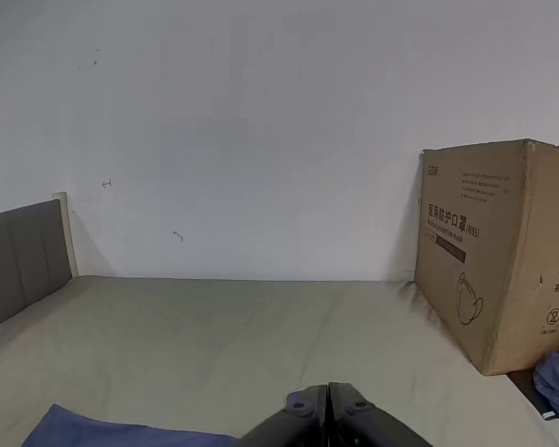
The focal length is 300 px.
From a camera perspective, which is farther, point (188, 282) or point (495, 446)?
point (188, 282)

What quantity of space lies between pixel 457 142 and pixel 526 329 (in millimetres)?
763

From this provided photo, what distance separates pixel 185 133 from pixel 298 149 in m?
0.43

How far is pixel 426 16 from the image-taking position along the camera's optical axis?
0.90 metres

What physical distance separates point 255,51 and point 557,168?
101.8 cm

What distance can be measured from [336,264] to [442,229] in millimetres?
433

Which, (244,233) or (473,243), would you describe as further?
(244,233)

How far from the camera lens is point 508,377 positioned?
0.46 m

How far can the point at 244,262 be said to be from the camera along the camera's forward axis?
116.8cm

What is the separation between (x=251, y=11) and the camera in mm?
995

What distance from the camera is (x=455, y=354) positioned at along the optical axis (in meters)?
0.58

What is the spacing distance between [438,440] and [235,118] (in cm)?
110.9

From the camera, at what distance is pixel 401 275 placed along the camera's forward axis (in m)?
1.10

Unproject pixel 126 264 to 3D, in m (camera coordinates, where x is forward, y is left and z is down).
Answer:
(1.239, 0.678, 0.162)

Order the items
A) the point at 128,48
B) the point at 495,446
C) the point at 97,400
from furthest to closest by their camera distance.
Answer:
the point at 128,48, the point at 97,400, the point at 495,446

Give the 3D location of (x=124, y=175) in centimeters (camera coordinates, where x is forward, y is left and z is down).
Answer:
(117.3, 64.8, -20.7)

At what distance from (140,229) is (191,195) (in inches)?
10.77

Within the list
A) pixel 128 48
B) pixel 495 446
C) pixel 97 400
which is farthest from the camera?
pixel 128 48

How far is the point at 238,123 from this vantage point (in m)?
1.08

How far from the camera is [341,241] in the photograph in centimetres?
110.9

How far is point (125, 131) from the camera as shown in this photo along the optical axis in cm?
114.0

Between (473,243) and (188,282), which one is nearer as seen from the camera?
(473,243)

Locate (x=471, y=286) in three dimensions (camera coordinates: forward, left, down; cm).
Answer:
(61.0, -45.1, 14.5)
